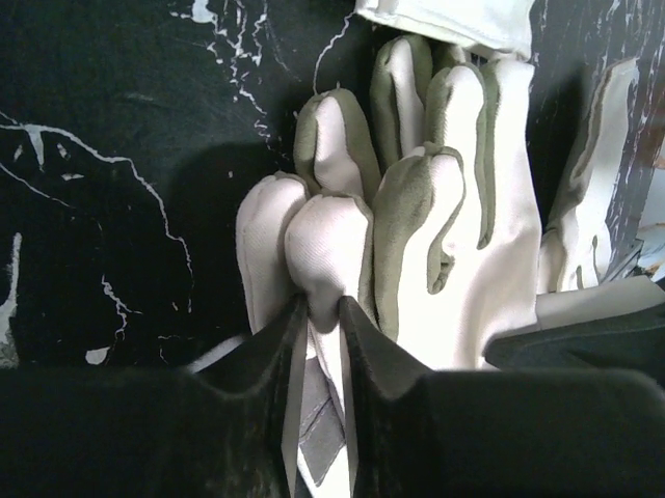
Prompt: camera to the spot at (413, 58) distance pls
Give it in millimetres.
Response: It's roughly 142 mm from the lens.

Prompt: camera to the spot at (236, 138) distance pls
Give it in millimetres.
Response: It's roughly 121 mm from the lens.

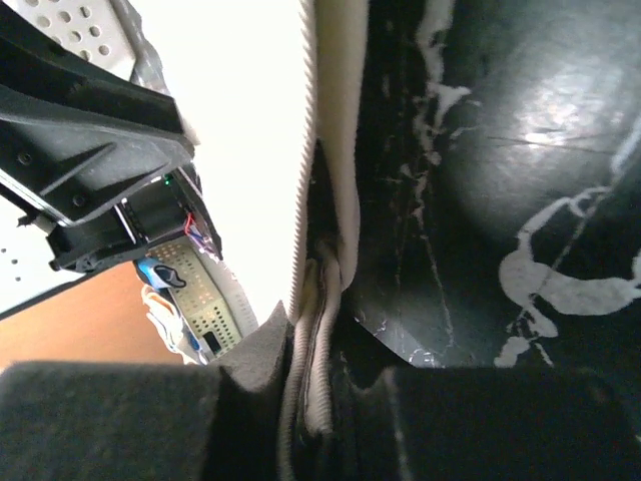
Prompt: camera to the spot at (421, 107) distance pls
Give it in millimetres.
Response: It's roughly 79 mm from the lens.

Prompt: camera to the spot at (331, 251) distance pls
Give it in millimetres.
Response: It's roughly 113 mm from the lens.

